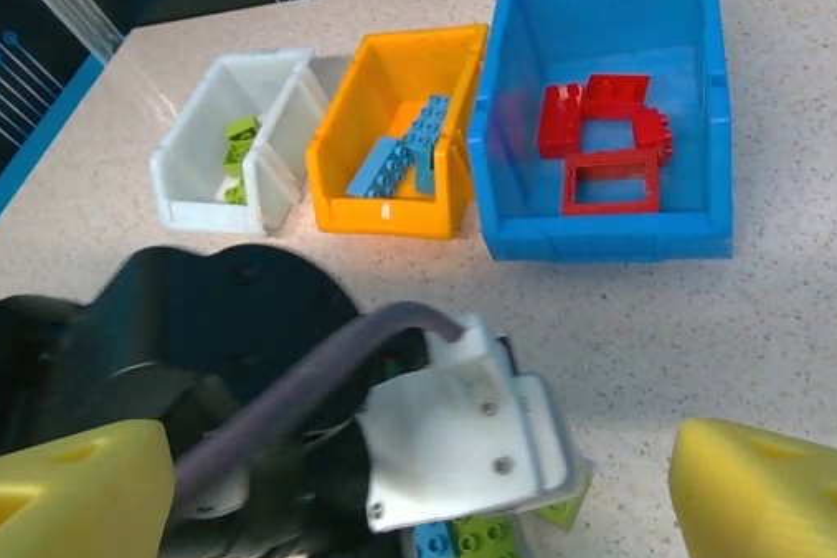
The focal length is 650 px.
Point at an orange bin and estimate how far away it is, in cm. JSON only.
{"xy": [375, 207], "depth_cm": 50.0}
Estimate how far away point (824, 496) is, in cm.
6.8
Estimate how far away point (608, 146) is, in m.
0.50
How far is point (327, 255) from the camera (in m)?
0.55
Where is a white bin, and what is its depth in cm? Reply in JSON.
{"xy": [202, 187], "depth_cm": 62.7}
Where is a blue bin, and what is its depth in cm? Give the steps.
Location: (606, 236)
Edge pixels: (476, 99), (729, 86)
Apparent span = sqrt((729 - 476)^2 + (99 - 86)^2) = 253 px
Real span ≈ 15.1 cm
Depth = focal length * real span / apparent span = 650 * 15.1 / 253 = 38.8 cm
